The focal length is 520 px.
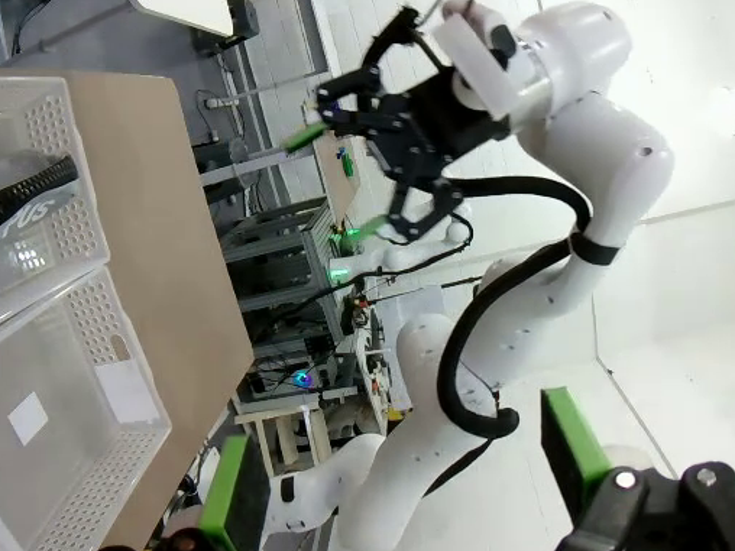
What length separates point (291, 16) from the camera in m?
3.428

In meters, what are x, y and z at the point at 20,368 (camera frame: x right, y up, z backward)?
(-0.349, -0.093, -0.444)

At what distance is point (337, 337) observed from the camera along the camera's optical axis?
8.777 ft

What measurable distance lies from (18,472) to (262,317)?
2.503m

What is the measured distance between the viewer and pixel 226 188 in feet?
9.028

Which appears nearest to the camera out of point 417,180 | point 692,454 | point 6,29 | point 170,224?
point 417,180

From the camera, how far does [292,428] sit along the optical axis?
3.124m

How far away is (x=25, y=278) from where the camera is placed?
1.568 ft

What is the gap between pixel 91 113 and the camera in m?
0.646

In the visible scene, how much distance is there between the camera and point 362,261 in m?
2.703

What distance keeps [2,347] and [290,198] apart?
3.600 metres

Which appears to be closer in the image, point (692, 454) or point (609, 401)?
point (692, 454)

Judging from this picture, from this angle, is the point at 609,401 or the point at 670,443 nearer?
the point at 670,443

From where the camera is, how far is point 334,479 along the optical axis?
3.023ft

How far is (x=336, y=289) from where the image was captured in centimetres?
253.0

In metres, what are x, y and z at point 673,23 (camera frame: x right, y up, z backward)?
(2.315, 1.919, -3.194)

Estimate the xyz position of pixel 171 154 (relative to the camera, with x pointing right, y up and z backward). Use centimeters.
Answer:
(-35.3, 21.7, -88.2)

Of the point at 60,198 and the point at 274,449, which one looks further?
the point at 274,449

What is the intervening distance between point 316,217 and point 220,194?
0.530 meters

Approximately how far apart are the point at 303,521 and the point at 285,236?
1.778 metres

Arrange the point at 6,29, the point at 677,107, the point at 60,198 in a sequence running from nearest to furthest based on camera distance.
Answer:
the point at 60,198, the point at 6,29, the point at 677,107

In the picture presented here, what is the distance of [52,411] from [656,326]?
452.1 cm

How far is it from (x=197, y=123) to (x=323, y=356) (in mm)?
1568
